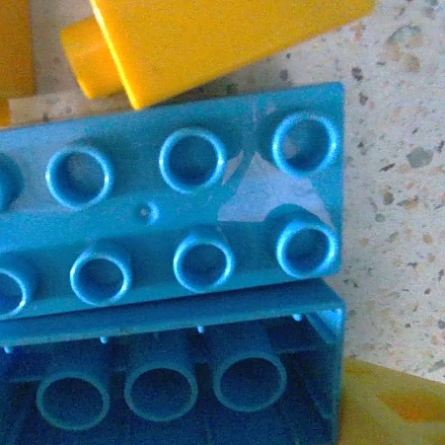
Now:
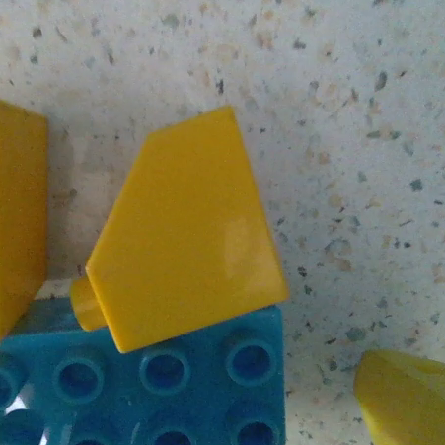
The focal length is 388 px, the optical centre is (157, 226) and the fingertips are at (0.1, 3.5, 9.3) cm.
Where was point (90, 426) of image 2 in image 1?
[99, 243]
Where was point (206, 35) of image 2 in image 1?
out of view
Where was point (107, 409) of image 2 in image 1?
[120, 223]
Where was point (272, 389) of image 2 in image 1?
[330, 181]
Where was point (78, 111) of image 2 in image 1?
out of view
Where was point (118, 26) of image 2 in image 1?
out of view
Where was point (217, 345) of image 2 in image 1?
[261, 124]
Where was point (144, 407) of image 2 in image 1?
[168, 216]
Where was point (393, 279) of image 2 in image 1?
out of view
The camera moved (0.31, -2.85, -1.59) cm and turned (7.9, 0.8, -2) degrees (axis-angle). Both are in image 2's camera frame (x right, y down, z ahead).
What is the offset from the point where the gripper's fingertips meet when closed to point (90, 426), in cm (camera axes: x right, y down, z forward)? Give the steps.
Match in image 1: (99, 243)
Lens distortion: small
With the camera's turn undone = (99, 243) rotated by (-7.9, -0.8, 2) degrees = (91, 295)
Disparity in y = 295 - 426 = -131 px
Pixels from centre = 295 - 226 = 69 px
Depth = (focal length * move down - pixels from centre * move ahead) / disparity = (388 * (-2.85) - 69 * (-1.59)) / (-131) = (-1105.8 - (-109.71)) / (-131) = -996.09 / (-131) = 7.6 cm
Right of the camera = (x - centre x) * depth / focal length = (90 - 157) * 7.6 / 388 = -1.3 cm
Down from the camera = (y - centre y) * depth / focal length = (426 - 226) * 7.6 / 388 = 3.9 cm
From the fingertips = (right, down, depth) - fingertips = (-1.3, 3.9, 7.6) - (0.1, 3.5, 9.3) = (-1.4, 0.4, -1.7) cm
Would closing now pinch that exact spot? yes
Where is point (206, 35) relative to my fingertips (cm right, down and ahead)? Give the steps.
Match in image 1: out of view, so can't triangulate
Depth by eye: about 8.3 cm
Right of the camera = (x - centre x) * depth / focal length = (206 - 157) * 8.3 / 388 = 1.0 cm
Down from the camera = (y - centre y) * depth / focal length = (35 - 226) * 8.3 / 388 = -4.1 cm
From the fingertips = (right, down, depth) - fingertips = (1.0, -4.1, 8.3) - (0.1, 3.5, 9.3) = (0.9, -7.6, -1.0) cm
Would closing now pinch that exact spot? no
